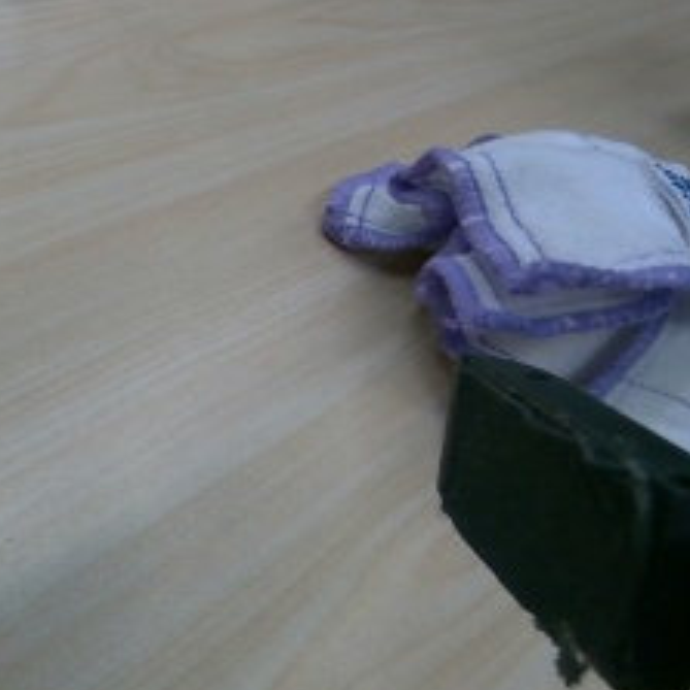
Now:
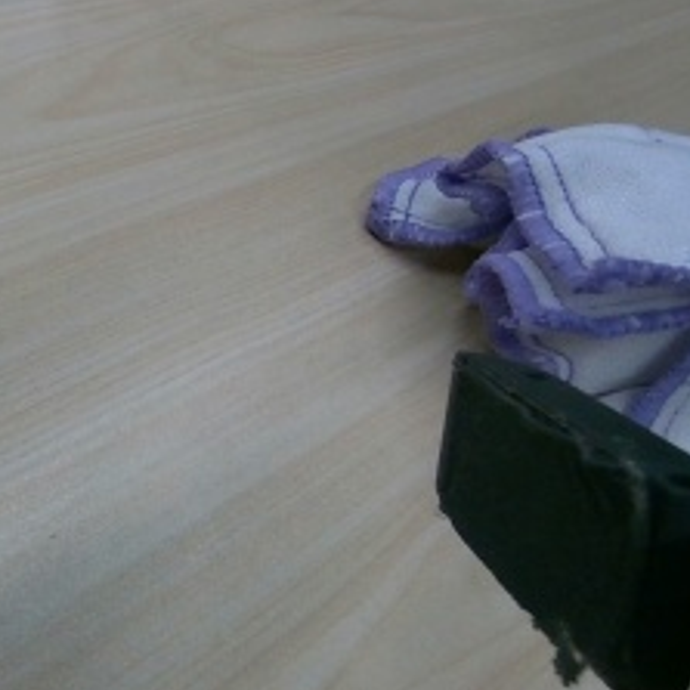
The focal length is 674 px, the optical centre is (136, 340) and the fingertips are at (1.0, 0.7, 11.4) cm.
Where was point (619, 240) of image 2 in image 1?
[553, 243]
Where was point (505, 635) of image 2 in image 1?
[452, 628]
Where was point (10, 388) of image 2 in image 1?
out of view
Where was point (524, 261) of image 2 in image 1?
[468, 264]
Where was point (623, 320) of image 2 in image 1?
[558, 320]
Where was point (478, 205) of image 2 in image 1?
[427, 210]
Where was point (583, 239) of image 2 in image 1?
[521, 243]
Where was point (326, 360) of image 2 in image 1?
[282, 362]
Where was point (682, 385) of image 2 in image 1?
[618, 381]
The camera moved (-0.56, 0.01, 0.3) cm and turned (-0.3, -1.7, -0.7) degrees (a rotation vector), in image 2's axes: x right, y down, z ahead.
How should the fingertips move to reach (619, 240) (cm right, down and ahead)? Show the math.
In image 1: (553, 243)
Lens distortion: small
With the camera's turn undone = (553, 243) rotated by (0.3, 1.7, 0.7) degrees = (583, 243)
Parallax in x = 583 - 619 = -36 px
Pixels from centre = 583 - 136 = 447 px
Depth = (focal length * move right - pixels from centre * move ahead) / parallax = (674 * (-0.56) - 447 * 0.3) / (-36) = (-377.44 - 134.1) / (-36) = -511.54 / (-36) = 14.2 cm
Right of the camera = (x - centre x) * depth / focal length = (619 - 136) * 14.2 / 674 = 10.2 cm
Down from the camera = (y - centre y) * depth / focal length = (240 - 340) * 14.2 / 674 = -2.1 cm
Offset = (right, down, depth) - fingertips = (10.2, -2.1, 14.2) - (1.0, 0.7, 11.4) = (9.2, -2.8, 2.8) cm
Between the fingers? no
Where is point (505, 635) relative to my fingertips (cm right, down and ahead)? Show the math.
In image 1: (452, 628)
Lens distortion: small
With the camera's turn undone = (452, 628) rotated by (0.3, 1.7, 0.7) degrees = (472, 632)
Parallax in x = 472 - 505 = -33 px
Pixels from centre = 472 - 136 = 336 px
Depth = (focal length * move right - pixels from centre * move ahead) / parallax = (674 * (-0.56) - 336 * 0.3) / (-33) = (-377.44 - 100.8) / (-33) = -478.24 / (-33) = 14.5 cm
Right of the camera = (x - centre x) * depth / focal length = (505 - 136) * 14.5 / 674 = 7.9 cm
Down from the camera = (y - centre y) * depth / focal length = (635 - 340) * 14.5 / 674 = 6.3 cm
Offset = (right, down, depth) - fingertips = (7.9, 6.3, 14.5) - (1.0, 0.7, 11.4) = (6.9, 5.6, 3.1) cm
Between the fingers? no
